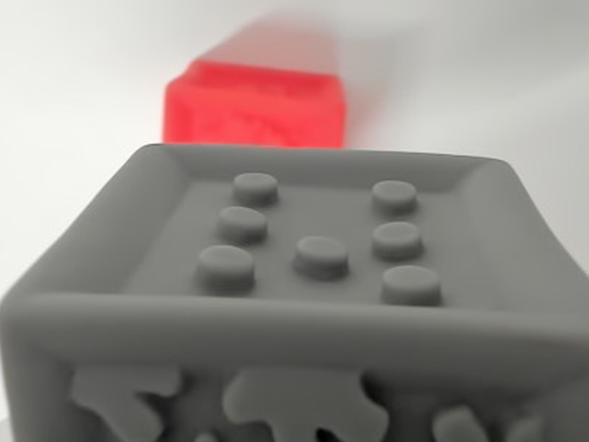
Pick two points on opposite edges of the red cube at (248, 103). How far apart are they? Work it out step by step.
Actual size: about 5.3 cm
Edge pixels: (166, 100), (345, 107)
Size in pixels = sqrt((345 - 166)^2 + (107 - 100)^2) = 179 px
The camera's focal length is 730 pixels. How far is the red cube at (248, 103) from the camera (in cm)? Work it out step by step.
Depth = focal length * actual size / size in pixels = 730 * 5.3 / 179 = 21.6 cm
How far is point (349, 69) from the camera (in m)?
0.268
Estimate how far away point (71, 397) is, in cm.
7.1
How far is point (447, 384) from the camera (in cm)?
7.0
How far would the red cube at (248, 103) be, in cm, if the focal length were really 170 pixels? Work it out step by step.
Depth = focal length * actual size / size in pixels = 170 * 5.3 / 179 = 5.0 cm
